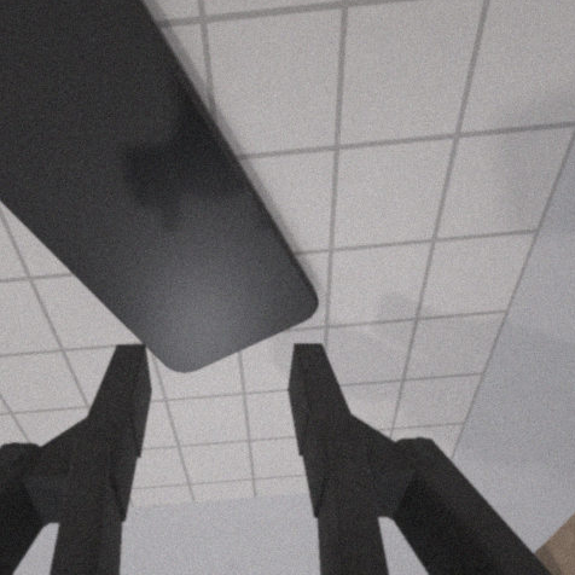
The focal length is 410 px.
Compared with the jaws, the phone near 100,160 is off to the left.
The forward distance from the fingertips along the gripper's axis to the phone near 100,160 is 4.9 centimeters.
The lateral offset of pixel 280,457 from the gripper fingertips is 3.4 centimeters to the right.
